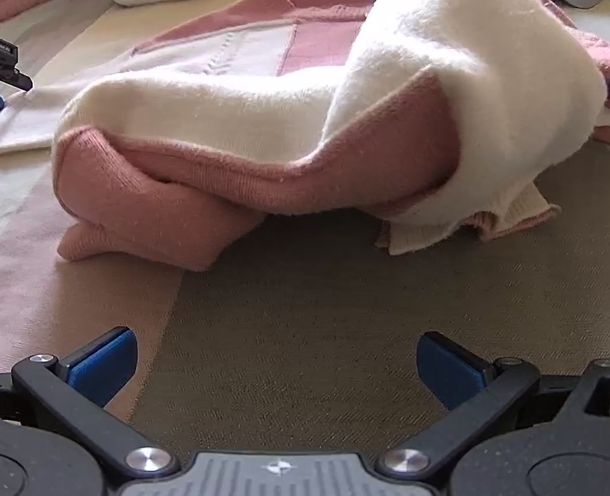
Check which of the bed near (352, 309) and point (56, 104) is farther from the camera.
It's point (56, 104).
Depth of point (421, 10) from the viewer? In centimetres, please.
13.5 cm, roughly.
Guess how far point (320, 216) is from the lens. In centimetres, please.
Point (320, 216) sits about 22.4 cm away.
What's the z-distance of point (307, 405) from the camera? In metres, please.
Maybe 0.165 m.
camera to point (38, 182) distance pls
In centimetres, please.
That's 29.7 cm.
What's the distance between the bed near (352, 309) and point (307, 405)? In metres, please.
Close to 0.046 m.
